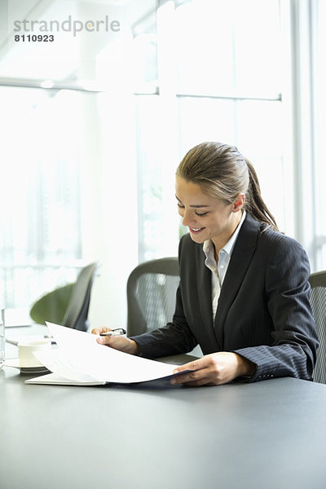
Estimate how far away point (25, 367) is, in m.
1.625
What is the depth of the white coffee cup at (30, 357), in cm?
163.9
